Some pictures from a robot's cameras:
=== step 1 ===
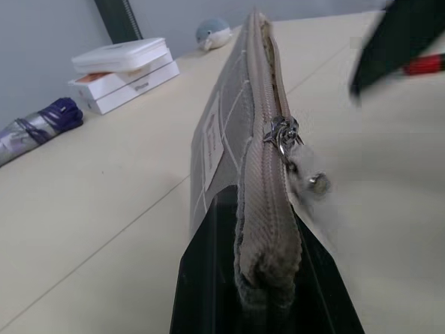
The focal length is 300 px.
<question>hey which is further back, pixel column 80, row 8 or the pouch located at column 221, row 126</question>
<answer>Pixel column 80, row 8.</answer>
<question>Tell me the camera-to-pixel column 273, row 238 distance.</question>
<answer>5.8 cm.</answer>
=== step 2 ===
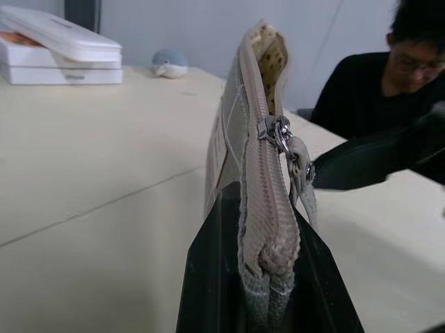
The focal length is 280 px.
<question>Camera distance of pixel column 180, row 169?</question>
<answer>32.8 cm.</answer>
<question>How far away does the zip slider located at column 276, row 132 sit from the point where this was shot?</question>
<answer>8.0 cm.</answer>
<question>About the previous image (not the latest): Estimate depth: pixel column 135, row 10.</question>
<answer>88.9 cm.</answer>
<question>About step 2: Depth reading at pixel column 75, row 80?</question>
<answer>46.5 cm.</answer>
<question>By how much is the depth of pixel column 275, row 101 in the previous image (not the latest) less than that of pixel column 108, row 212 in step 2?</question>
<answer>14.6 cm.</answer>
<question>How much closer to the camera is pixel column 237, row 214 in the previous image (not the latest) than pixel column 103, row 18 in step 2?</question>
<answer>74.8 cm.</answer>
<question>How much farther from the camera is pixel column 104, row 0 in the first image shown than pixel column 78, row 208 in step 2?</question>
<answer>57.9 cm.</answer>
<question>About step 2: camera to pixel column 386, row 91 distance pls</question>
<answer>80.5 cm.</answer>
